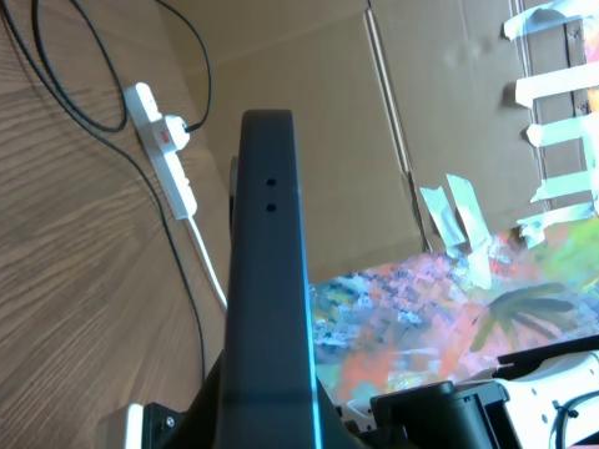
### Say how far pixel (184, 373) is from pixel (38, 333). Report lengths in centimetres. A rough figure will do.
A straight line from pixel (184, 373) to pixel (38, 333) would be 24 centimeters long.

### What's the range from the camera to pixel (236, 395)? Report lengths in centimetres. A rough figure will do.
The depth of pixel (236, 395) is 7 centimeters.

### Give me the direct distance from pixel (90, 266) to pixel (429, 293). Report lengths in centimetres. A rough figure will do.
The distance from pixel (90, 266) to pixel (429, 293) is 95 centimeters.

